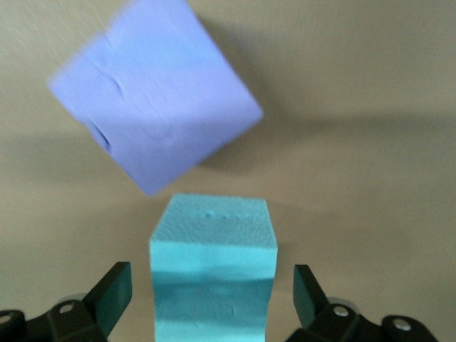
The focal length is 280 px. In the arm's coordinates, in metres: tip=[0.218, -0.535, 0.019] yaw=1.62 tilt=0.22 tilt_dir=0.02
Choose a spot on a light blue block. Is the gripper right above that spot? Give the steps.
Light blue block: pixel (212, 264)
Where the gripper would land: (212, 278)
Offset right in the picture ~ 0.004 m
Offset up in the picture ~ 0.034 m
Picture right, in the arm's axes = (cos(yaw), sin(yaw)) = (cos(1.62), sin(1.62)) = (-0.049, 0.999)
Picture up, in the arm's axes = (-sin(yaw), cos(yaw)) = (-0.999, -0.049)
Move = offset right * picture right + offset up * picture up = 0.004 * (-0.049, 0.999) + 0.034 * (-0.999, -0.049) = (-0.034, 0.002) m
New position = tip + move = (0.218, -0.535) + (-0.034, 0.002) = (0.184, -0.533) m
Distance to move = sqrt((-0.034)**2 + 0.002**2) = 0.034 m
Lined up (within 0.02 m)? 0.034 >= 0.02, so no
